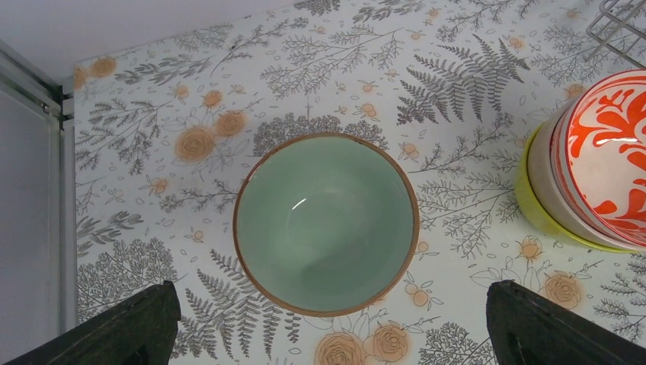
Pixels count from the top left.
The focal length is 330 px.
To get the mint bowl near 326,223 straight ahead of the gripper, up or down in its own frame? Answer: down
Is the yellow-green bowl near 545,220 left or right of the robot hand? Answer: right
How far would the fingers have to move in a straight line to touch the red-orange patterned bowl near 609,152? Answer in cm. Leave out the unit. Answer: 26.9
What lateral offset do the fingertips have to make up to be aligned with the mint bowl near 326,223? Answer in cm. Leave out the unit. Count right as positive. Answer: -0.2
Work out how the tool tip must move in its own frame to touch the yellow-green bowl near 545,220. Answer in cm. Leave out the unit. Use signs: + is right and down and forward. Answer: [15.8, 5.6, 13.6]
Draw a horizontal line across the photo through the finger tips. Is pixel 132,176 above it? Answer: yes
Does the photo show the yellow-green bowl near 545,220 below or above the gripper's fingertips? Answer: above
